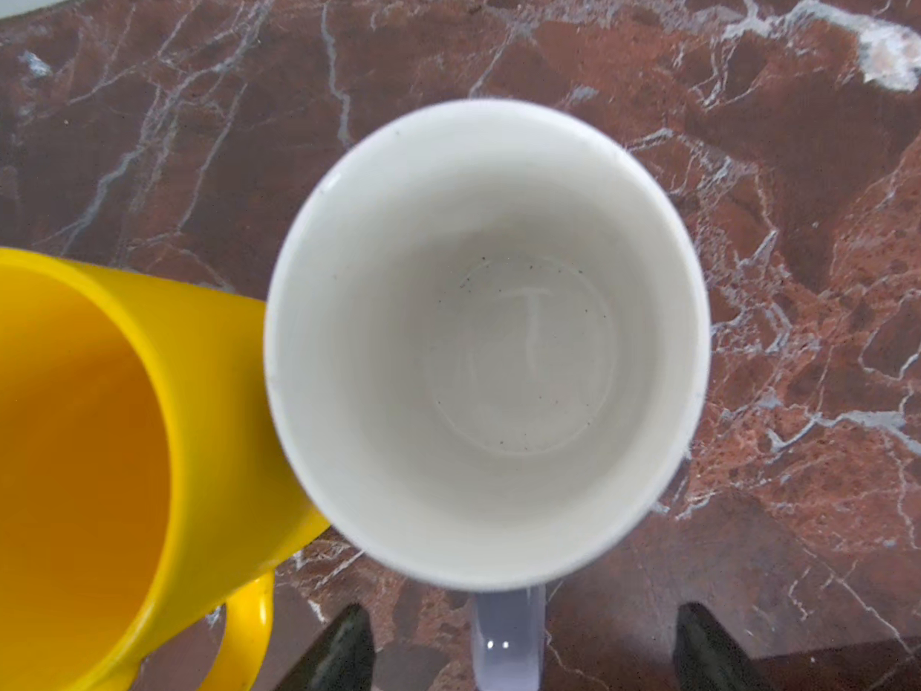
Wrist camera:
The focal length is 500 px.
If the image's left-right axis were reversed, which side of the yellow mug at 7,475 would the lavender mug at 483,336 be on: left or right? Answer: left
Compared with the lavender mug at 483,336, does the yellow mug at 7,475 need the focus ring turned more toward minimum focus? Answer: yes
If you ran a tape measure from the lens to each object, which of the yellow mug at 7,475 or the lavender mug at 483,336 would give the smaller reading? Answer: the yellow mug
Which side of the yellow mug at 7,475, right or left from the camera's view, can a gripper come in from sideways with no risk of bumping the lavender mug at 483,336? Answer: left
